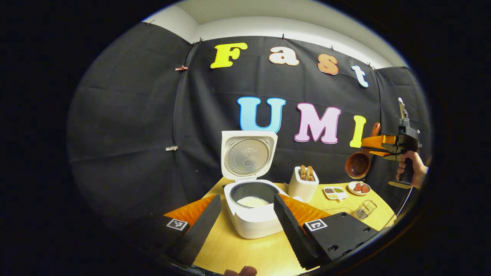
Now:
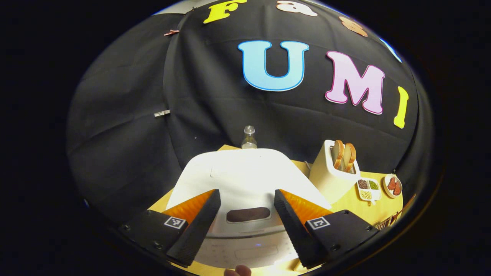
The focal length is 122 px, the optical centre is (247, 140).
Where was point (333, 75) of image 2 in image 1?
[300, 122]
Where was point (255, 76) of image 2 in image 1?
[248, 127]
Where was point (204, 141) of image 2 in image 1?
[205, 173]
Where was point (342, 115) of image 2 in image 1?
[306, 149]
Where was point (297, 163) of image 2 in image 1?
[278, 184]
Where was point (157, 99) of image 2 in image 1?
[167, 135]
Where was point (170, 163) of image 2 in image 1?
[176, 190]
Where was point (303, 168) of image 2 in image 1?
[283, 187]
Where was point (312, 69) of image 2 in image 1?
[286, 118]
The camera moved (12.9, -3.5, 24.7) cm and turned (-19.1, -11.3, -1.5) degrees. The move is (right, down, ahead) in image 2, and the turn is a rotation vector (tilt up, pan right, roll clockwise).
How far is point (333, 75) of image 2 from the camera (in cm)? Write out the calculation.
Match in image 1: (300, 122)
Lens distortion: too large to triangulate
Estimated depth ≈ 35.1 cm
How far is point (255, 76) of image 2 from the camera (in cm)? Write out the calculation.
Match in image 1: (248, 127)
Lens distortion: too large to triangulate
Estimated depth ≈ 46.8 cm
